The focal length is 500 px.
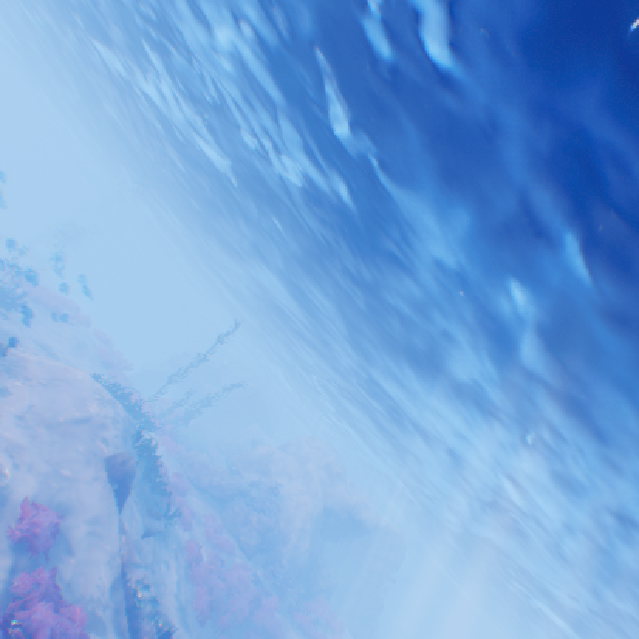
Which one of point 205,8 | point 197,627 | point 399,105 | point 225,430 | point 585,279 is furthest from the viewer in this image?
point 225,430

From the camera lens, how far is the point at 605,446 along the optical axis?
39.2 ft

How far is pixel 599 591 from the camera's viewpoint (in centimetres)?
1876

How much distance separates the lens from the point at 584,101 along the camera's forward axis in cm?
726

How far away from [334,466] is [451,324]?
23.4m

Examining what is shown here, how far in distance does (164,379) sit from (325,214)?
37484 mm

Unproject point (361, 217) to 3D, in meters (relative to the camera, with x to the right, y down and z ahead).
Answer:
(1.26, -2.89, 15.16)

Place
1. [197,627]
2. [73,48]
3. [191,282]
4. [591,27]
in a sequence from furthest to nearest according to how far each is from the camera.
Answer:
[191,282] → [73,48] → [197,627] → [591,27]

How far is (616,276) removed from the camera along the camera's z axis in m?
8.54

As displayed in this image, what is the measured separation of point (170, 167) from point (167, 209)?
12494 millimetres

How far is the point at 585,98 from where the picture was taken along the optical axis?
7214 millimetres

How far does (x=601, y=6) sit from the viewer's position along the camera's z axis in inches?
252

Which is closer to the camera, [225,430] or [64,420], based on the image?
[64,420]

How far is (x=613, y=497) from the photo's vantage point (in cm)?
1316

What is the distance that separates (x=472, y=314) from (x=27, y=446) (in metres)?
12.8

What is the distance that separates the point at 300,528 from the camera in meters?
28.0

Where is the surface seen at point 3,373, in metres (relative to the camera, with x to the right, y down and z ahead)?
(-9.87, 1.81, 15.80)

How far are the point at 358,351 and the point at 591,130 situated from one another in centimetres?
1812

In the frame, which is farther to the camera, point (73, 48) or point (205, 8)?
point (73, 48)

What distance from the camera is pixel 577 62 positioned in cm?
703

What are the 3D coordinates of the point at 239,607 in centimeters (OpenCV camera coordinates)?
(-361, 1294, 2073)

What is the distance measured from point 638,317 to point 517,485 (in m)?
12.1

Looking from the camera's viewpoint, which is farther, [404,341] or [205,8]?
[404,341]
